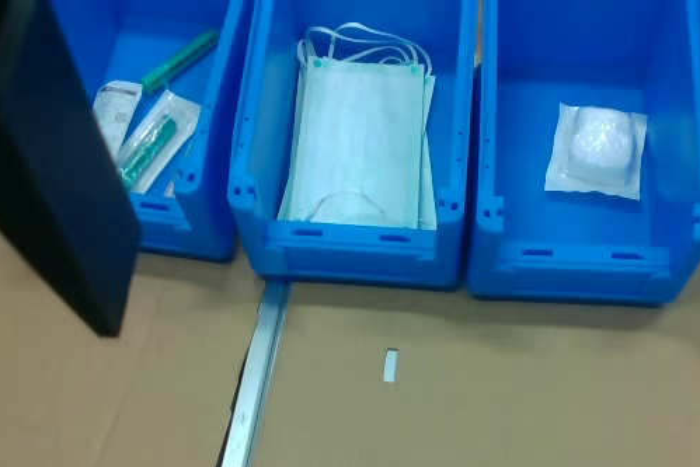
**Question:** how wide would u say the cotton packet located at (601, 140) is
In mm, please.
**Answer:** The true width of the cotton packet located at (601, 140) is 66 mm.

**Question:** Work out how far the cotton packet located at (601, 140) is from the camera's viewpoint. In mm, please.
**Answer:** The camera sees the cotton packet located at (601, 140) at a depth of 653 mm.

